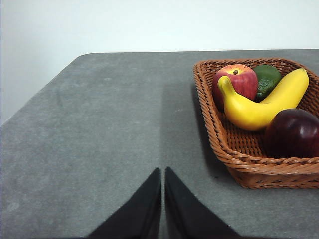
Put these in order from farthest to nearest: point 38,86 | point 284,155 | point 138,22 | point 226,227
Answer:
point 38,86 > point 138,22 > point 284,155 > point 226,227

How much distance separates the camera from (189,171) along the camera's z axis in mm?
278

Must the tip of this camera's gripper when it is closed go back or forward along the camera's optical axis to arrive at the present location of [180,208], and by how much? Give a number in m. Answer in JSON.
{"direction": "back", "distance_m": 0.043}

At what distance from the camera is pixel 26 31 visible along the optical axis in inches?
25.87

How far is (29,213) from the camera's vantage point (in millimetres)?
235

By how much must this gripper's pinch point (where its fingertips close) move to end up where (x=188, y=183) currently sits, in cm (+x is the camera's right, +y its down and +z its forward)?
(2.8, 4.5, 14.1)

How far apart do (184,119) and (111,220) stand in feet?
1.011

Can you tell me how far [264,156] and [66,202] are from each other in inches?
9.42

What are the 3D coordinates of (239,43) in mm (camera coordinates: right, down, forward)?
(229, -230, 684)

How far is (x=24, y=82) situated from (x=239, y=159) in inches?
29.96

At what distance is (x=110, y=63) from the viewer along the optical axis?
632mm

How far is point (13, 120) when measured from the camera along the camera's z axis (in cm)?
38.4

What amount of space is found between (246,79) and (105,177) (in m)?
0.240

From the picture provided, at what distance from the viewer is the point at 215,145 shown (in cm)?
22.8

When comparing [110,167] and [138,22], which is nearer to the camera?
[110,167]

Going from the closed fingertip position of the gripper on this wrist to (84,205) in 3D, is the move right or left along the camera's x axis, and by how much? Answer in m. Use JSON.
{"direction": "left", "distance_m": 0.085}

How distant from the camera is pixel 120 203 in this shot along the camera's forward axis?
0.243 meters

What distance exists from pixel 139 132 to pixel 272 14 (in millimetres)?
554

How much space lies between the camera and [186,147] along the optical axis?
0.316 metres

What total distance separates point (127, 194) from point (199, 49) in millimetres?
551

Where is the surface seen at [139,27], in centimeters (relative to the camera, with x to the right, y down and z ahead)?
(-6.9, -26.6, 65.3)

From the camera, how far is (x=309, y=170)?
0.658 ft

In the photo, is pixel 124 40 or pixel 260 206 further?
pixel 124 40

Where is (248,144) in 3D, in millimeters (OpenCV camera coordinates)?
(115, 34, 307)

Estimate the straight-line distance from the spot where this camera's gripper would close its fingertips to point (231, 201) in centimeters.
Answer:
15.1

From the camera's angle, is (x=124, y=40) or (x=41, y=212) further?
(x=124, y=40)

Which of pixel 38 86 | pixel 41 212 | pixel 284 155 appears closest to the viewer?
pixel 41 212
